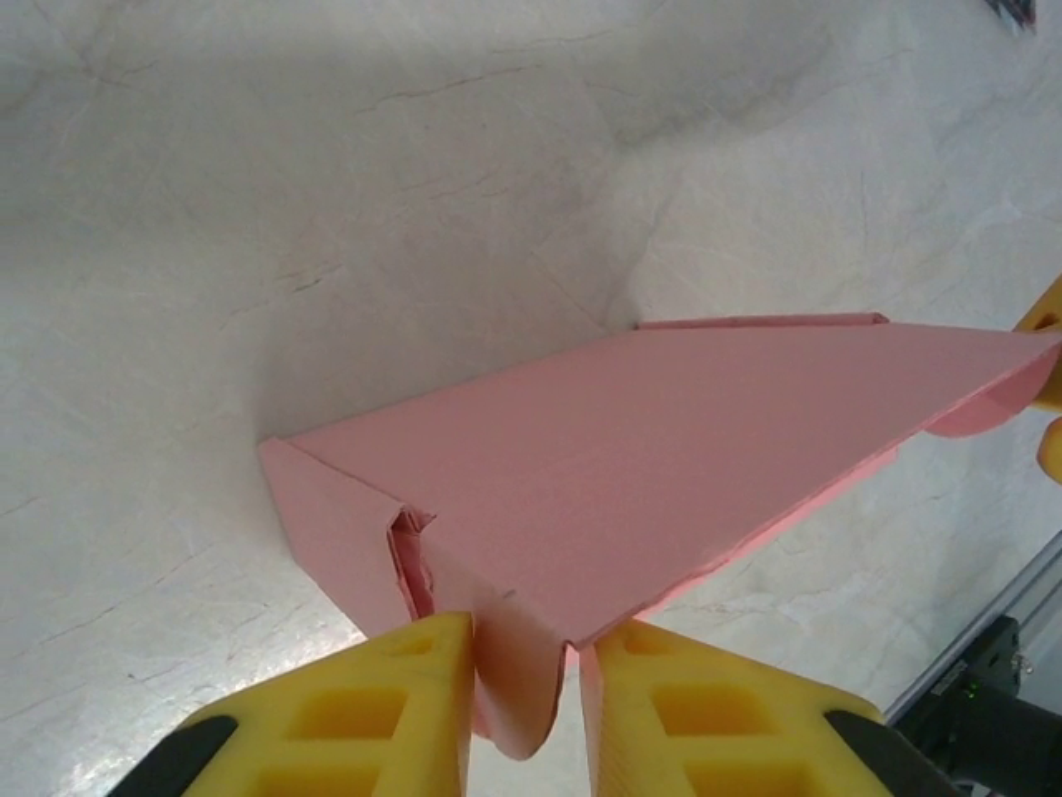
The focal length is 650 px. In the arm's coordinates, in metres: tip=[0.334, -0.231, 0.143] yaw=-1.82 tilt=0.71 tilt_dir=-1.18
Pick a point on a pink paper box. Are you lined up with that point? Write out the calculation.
Pink paper box: pixel (543, 497)
Where the gripper would land, going straight down: (404, 572)
Error right in the image: about 0.013 m
Error up in the image: about 0.018 m
Image right, in the arm's axes = (cos(yaw), sin(yaw)) = (cos(-1.82), sin(-1.82)) = (-0.247, -0.969)
Image up, in the arm's axes = (-sin(yaw), cos(yaw)) = (0.969, -0.247)
Move = error right * image right + error up * image up = 0.013 * (-0.247, -0.969) + 0.018 * (0.969, -0.247) = (0.014, -0.017) m
Goal = tip + move = (0.334, -0.231) + (0.014, -0.017) = (0.348, -0.248) m
Distance to move = sqrt(0.014^2 + (-0.017)^2) = 0.022 m
Lined up (within 0.02 m)? 0.022 >= 0.02, so no
